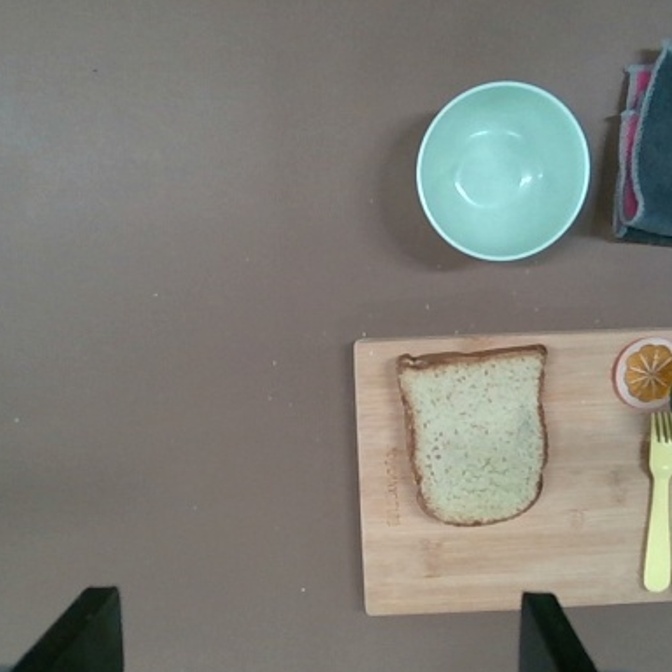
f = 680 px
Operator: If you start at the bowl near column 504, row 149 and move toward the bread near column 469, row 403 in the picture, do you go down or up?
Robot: down
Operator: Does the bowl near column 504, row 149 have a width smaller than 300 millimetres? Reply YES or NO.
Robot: YES.
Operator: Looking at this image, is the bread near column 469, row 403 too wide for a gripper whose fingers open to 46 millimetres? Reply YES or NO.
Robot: YES.
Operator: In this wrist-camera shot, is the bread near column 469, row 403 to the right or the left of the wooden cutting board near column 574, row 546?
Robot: left
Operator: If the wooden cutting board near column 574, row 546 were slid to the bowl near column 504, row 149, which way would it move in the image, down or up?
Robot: up
